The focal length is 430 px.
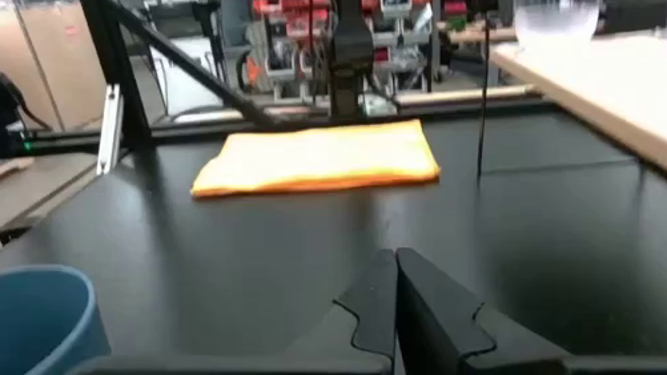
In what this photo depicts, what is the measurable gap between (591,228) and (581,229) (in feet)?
0.035

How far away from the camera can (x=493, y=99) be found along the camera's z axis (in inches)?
28.41

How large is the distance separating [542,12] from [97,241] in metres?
0.475

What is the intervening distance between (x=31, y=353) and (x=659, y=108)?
1.091ft

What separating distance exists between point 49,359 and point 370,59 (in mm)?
606

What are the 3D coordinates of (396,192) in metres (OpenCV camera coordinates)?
(0.071, 0.005, 0.487)

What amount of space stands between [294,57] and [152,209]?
1.857 m

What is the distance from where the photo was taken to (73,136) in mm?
774

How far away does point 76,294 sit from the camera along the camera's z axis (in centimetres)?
18.2

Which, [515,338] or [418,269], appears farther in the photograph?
[418,269]

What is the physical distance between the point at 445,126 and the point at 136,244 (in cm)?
46.7

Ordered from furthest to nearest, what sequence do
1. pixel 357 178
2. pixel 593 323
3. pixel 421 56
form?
pixel 421 56
pixel 357 178
pixel 593 323

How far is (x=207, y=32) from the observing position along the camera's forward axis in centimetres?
324.4

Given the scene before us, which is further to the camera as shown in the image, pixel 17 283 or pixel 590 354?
pixel 590 354

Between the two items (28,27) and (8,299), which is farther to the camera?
(28,27)

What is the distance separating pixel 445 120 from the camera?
2.290 ft

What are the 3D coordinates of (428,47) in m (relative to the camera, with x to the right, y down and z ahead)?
(0.489, -0.725, 2.204)

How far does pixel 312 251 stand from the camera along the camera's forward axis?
0.396 m

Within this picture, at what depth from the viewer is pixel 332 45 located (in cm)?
64.7

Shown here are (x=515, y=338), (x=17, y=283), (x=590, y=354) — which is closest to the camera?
(x=515, y=338)

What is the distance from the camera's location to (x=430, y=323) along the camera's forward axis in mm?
72

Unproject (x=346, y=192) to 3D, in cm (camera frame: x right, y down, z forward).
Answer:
(1.6, 0.5, 50.1)

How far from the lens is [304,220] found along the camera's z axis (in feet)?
1.483
